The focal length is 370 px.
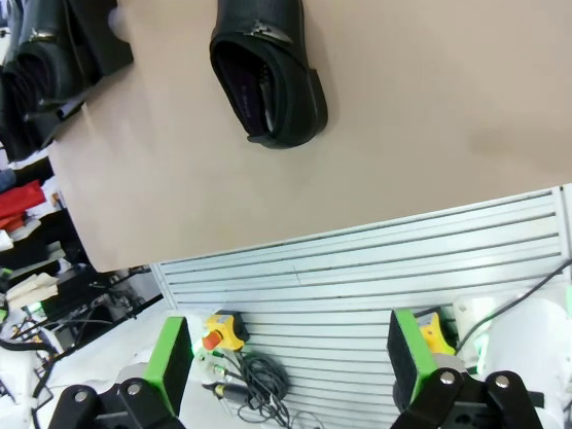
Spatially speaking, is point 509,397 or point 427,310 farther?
point 427,310

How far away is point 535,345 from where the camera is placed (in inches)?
16.43

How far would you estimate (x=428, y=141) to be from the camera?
362 mm

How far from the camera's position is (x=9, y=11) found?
50.5 centimetres

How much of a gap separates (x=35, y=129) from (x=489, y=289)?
99.7 centimetres

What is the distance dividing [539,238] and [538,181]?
0.18 m

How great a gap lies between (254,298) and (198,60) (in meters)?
0.53

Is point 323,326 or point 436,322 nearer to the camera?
point 436,322

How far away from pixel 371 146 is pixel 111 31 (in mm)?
478

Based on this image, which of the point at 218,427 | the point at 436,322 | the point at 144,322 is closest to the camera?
the point at 436,322

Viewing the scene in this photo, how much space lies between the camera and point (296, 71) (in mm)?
356

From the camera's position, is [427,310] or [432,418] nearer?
[432,418]

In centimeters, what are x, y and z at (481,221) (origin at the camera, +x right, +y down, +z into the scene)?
(27.7, 1.0, 48.1)

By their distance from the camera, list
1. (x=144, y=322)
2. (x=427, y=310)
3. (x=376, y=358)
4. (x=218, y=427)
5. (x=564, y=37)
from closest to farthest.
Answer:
(x=564, y=37) → (x=427, y=310) → (x=376, y=358) → (x=218, y=427) → (x=144, y=322)

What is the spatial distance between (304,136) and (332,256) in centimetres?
32.2

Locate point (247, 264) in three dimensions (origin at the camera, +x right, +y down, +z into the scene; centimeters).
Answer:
(-8.2, 10.8, 79.2)

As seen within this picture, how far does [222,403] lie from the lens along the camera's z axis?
1052mm

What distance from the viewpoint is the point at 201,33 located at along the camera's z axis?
1.550ft

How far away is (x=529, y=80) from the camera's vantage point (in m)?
0.28

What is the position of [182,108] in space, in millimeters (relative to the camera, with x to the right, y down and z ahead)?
(-158, -162, 542)

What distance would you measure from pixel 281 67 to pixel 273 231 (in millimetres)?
249

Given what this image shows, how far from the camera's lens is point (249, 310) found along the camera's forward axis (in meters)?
0.85

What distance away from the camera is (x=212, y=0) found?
44.1cm
